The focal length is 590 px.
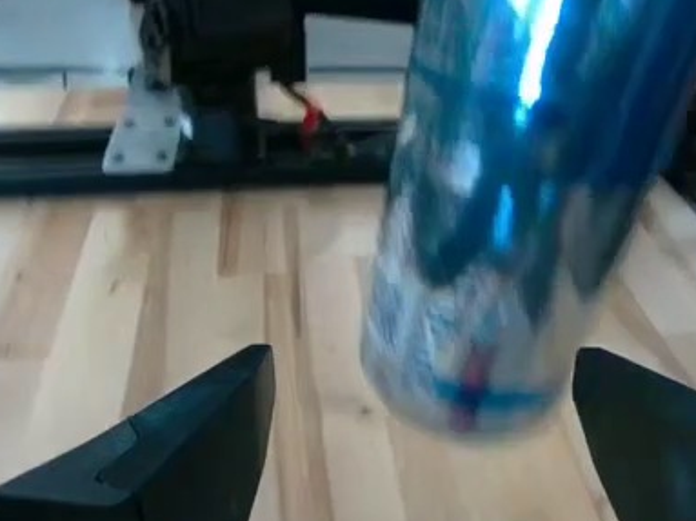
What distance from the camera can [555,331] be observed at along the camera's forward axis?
0.125 meters

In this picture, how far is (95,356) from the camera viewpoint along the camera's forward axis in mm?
326

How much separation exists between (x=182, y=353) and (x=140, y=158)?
6.83 inches

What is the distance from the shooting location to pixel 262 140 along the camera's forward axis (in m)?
0.458

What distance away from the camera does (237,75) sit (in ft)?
1.333

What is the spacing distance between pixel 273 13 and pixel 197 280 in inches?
6.83

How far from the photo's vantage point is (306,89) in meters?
0.561

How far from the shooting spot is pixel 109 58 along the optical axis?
2591 mm

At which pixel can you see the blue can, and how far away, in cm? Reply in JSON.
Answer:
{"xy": [549, 173], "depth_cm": 10.9}

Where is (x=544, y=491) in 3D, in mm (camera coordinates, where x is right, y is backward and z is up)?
(93, -272, -109)

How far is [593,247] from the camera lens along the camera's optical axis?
117 mm

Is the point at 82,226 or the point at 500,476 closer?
the point at 500,476

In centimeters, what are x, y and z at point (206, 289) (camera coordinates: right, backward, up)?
(-8.7, -36.9, -1.8)

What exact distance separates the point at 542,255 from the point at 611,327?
272mm

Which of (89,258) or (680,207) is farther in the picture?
(680,207)

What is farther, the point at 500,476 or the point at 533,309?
the point at 500,476

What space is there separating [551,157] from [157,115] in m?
0.435

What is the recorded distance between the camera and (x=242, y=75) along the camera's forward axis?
16.12 inches
